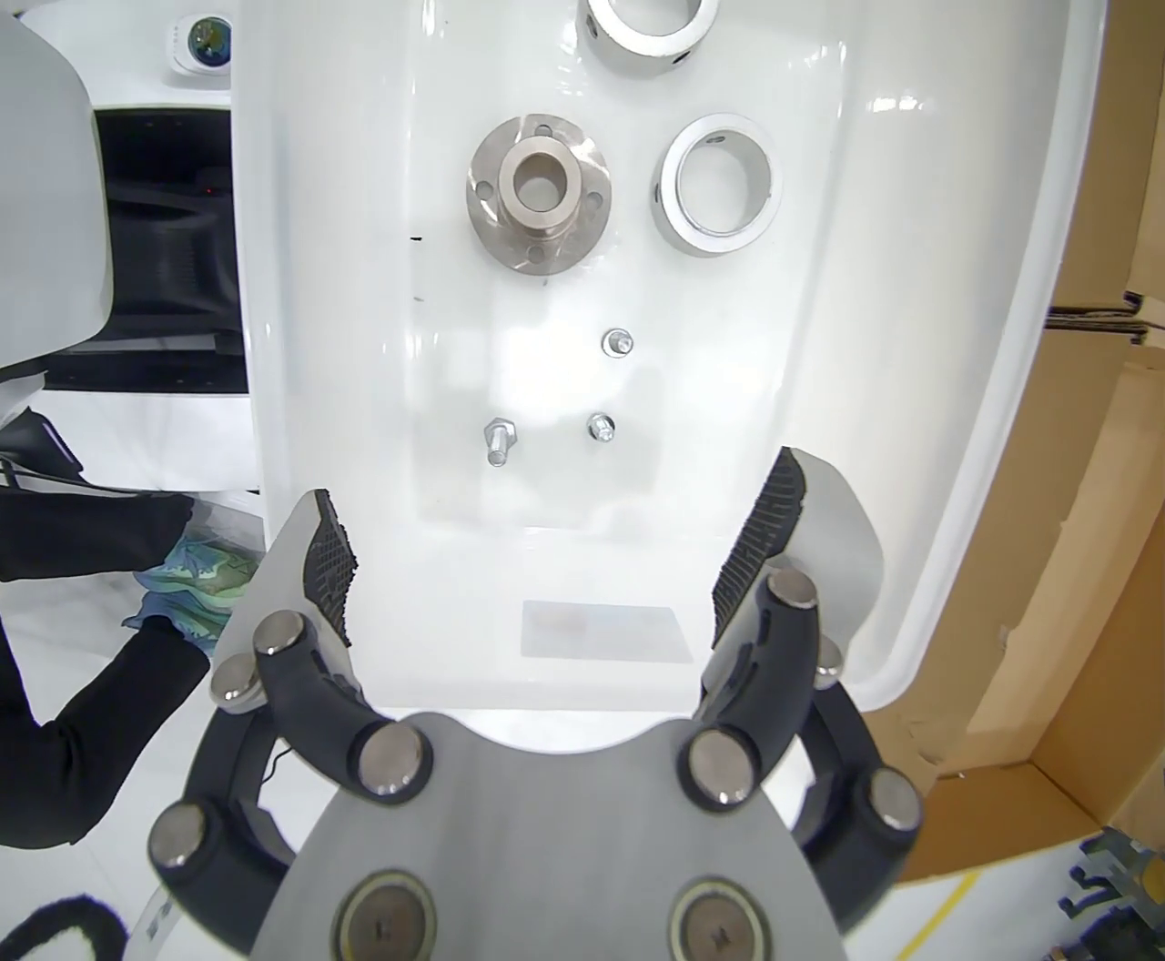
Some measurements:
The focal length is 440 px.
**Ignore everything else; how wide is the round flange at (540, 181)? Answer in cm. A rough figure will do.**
Looks like 6 cm.

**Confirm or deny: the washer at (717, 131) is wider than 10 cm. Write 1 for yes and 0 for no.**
0

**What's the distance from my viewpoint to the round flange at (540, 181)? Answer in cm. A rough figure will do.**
Its depth is about 16 cm.

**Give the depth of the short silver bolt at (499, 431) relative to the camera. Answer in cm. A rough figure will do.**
20 cm from the camera.

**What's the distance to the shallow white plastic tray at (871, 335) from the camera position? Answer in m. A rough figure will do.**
The shallow white plastic tray at (871, 335) sits about 0.20 m away.

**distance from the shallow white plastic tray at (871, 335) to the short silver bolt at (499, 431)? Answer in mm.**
roughly 182 mm

